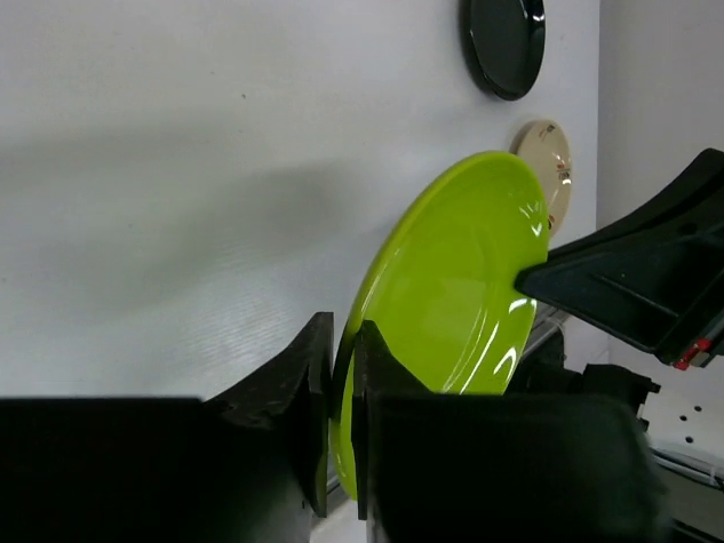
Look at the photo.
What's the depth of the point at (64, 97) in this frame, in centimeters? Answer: 22.4 centimeters.
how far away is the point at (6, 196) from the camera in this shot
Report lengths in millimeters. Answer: 213 millimeters.
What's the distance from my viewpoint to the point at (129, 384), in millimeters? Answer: 264 millimeters.
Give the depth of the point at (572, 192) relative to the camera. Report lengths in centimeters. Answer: 65.8 centimeters.
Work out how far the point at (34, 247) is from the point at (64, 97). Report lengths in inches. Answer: 3.0 inches.
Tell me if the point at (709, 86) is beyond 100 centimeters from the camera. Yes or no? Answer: No.
